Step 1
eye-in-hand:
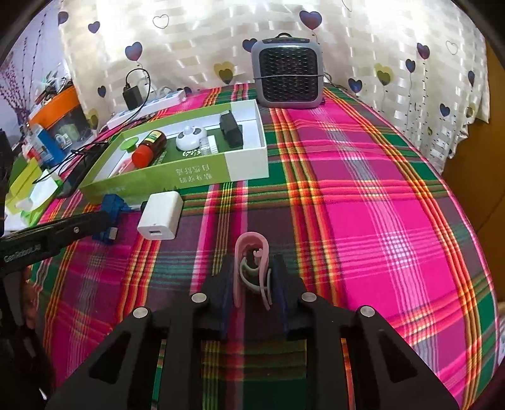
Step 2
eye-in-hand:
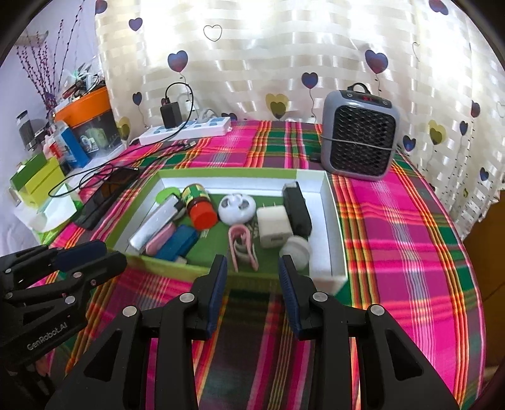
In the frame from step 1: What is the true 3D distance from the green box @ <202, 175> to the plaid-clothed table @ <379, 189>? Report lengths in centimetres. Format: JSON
{"value_cm": 17.5}
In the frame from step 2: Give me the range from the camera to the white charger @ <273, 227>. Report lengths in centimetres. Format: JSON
{"value_cm": 18.9}
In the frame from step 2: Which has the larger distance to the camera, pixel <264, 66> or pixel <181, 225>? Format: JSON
{"value": "pixel <264, 66>"}
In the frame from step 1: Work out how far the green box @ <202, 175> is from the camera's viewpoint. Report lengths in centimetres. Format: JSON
{"value_cm": 18.1}
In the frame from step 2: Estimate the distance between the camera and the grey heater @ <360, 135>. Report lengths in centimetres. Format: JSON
{"value_cm": 22.0}
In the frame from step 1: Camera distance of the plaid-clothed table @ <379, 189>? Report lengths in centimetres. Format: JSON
{"value_cm": 16.1}
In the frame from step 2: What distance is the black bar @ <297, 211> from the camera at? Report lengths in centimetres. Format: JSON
{"value_cm": 19.3}
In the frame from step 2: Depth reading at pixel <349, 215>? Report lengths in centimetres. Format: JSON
{"value_cm": 21.9}
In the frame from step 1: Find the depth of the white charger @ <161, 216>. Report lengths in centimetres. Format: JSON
{"value_cm": 14.6}
